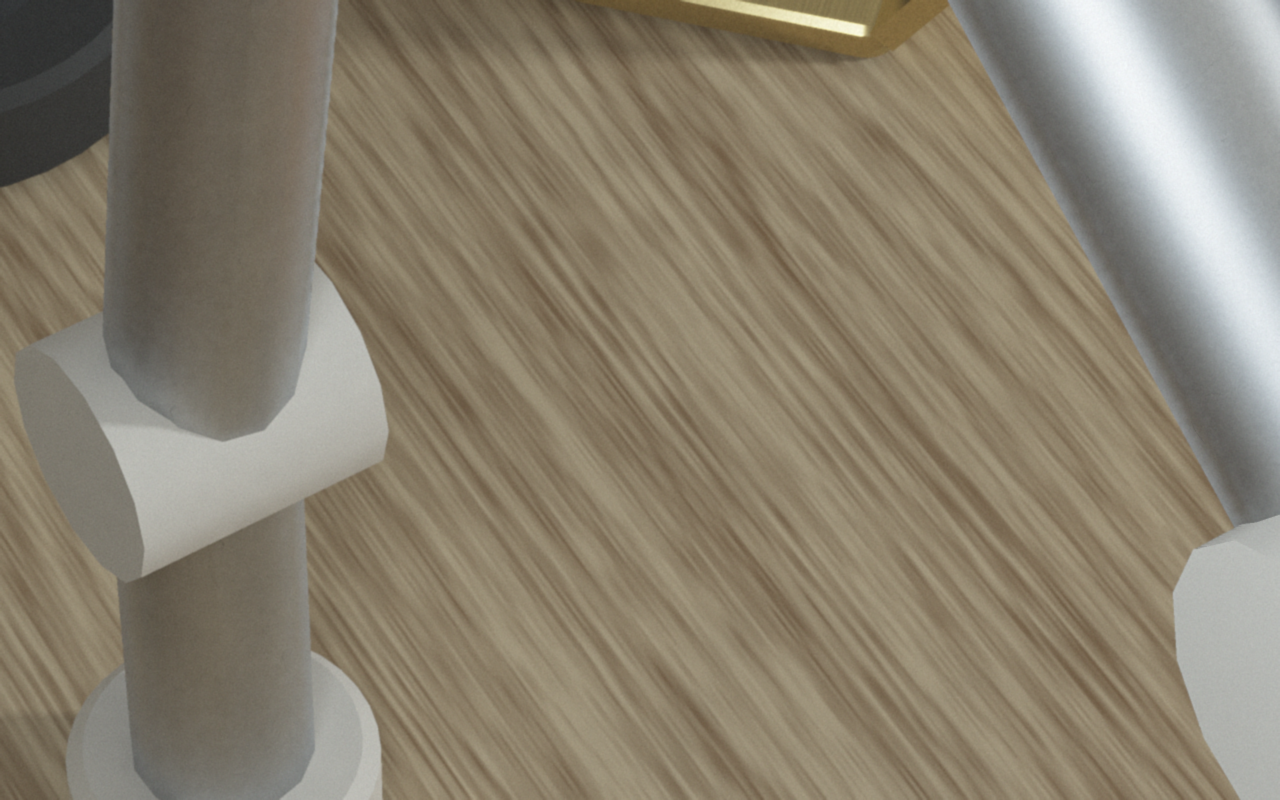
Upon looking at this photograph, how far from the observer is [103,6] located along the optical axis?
1346mm

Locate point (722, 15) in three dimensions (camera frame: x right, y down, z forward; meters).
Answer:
(0.022, -0.103, 1.388)

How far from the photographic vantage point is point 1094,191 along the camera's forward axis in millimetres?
704

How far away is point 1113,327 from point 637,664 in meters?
0.165

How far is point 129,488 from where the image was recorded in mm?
1066

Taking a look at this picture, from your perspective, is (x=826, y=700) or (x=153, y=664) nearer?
(x=153, y=664)

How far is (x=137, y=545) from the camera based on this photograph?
1.078 metres

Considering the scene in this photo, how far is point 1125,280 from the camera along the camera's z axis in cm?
70.6

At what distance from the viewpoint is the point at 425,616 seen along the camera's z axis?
1260 mm

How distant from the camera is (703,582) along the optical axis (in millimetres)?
1268

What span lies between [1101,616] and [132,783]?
9.64 inches

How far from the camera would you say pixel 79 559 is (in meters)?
1.269

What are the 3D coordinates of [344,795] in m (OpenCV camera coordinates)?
(-0.067, 0.090, 1.180)

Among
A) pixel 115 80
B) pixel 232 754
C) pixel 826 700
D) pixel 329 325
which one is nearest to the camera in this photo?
pixel 115 80

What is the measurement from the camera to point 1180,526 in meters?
1.283

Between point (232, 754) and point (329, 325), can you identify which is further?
point (232, 754)

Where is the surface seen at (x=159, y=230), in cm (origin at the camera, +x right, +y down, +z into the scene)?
(-9.4, -3.3, 101.7)

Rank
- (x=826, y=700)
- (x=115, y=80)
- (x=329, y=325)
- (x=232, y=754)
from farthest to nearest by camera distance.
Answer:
(x=826, y=700)
(x=232, y=754)
(x=329, y=325)
(x=115, y=80)

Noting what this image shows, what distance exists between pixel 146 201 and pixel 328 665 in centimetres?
22.1

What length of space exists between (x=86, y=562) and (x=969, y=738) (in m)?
0.220

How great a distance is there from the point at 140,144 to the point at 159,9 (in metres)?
0.046

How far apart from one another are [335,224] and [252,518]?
0.857ft
